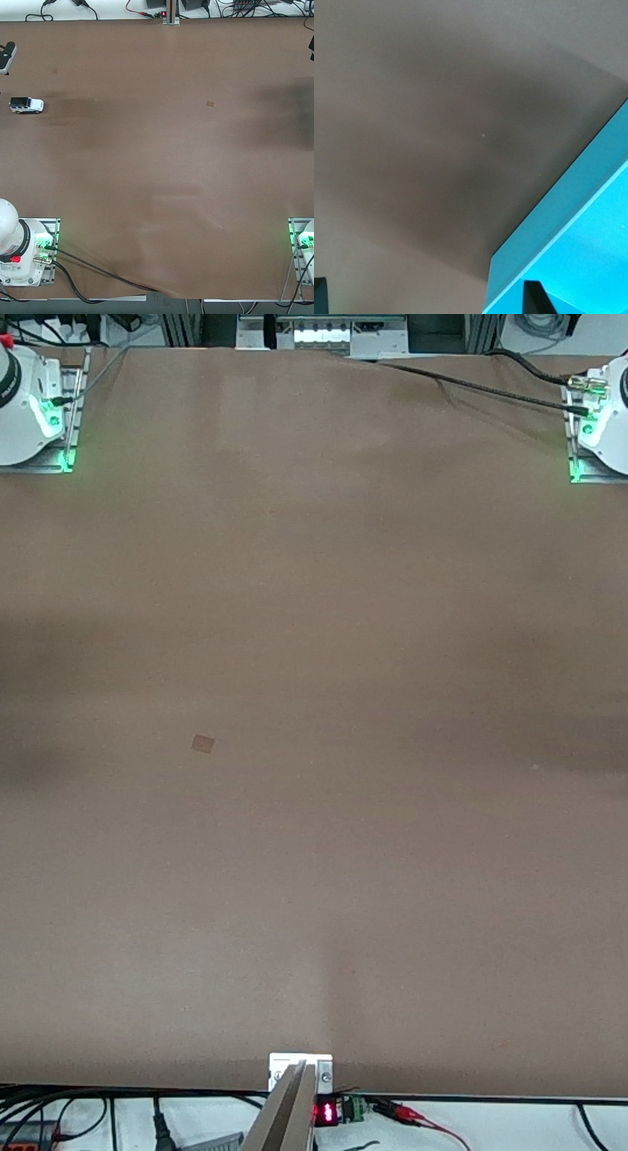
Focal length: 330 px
tool tip to the bin seen at (620, 243) along axis (cm): 27.9
